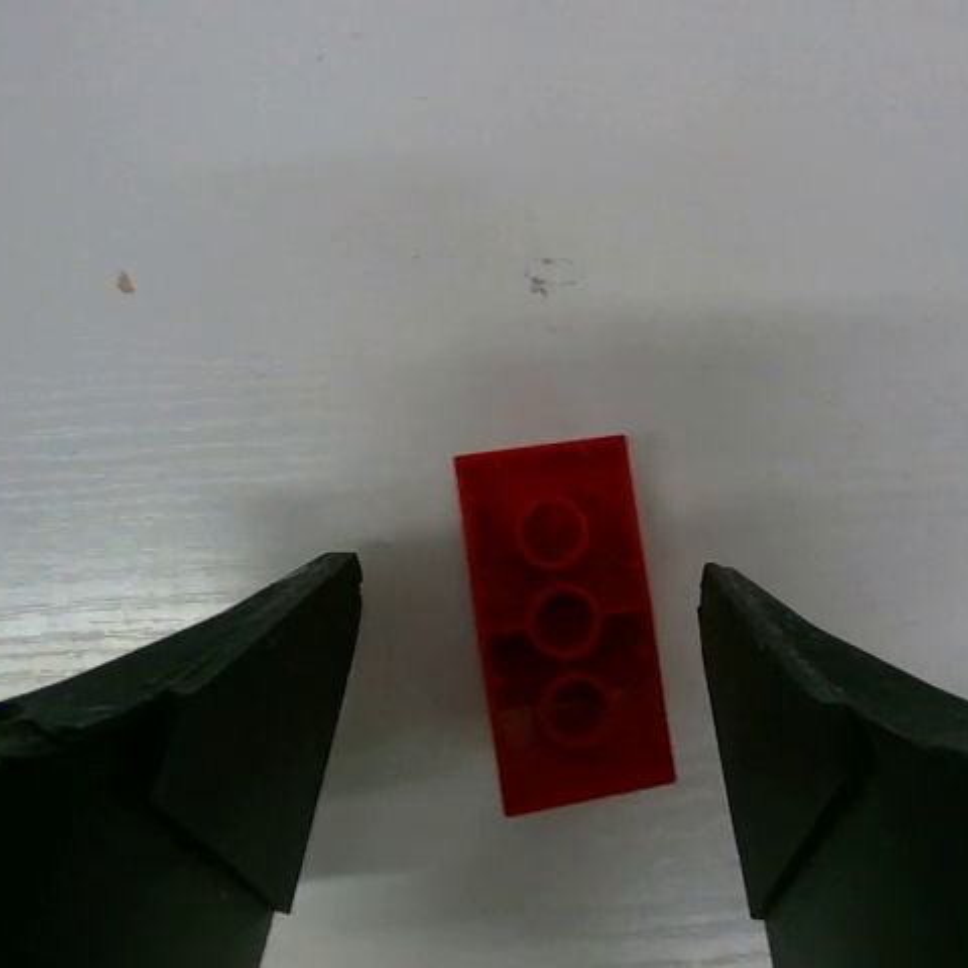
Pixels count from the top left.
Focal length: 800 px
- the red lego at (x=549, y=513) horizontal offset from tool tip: Right 0.5 cm.
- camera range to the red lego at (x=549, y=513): 14.1 cm.
